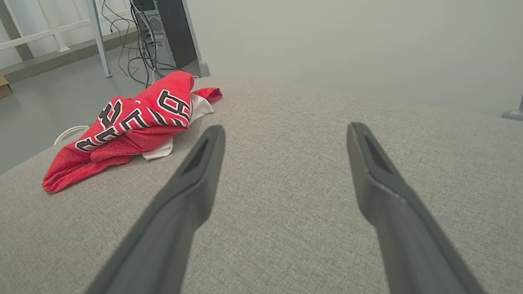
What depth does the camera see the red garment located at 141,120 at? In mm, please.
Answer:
about 327 millimetres
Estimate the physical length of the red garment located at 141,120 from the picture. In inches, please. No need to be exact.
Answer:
about 7 inches
